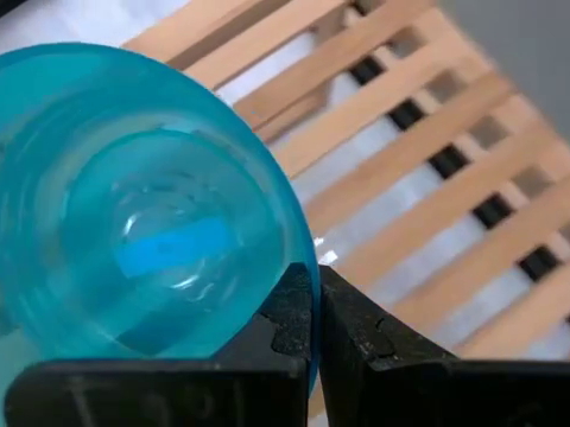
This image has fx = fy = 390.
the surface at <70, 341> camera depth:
141 mm.
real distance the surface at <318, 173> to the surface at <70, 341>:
250 mm.
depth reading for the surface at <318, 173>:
349 mm.
